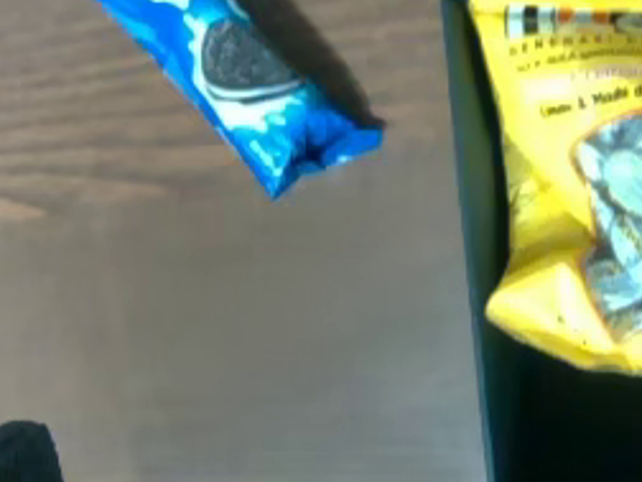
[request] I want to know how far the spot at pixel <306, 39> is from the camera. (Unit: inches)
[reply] 14.5 inches.
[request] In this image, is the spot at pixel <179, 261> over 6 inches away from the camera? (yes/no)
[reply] Yes.
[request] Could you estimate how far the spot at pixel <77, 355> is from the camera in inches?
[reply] 16.6 inches.
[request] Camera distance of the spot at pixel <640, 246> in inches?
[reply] 10.3 inches.
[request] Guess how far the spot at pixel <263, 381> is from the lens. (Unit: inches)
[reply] 14.9 inches.
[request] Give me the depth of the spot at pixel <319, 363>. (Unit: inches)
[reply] 14.5 inches.
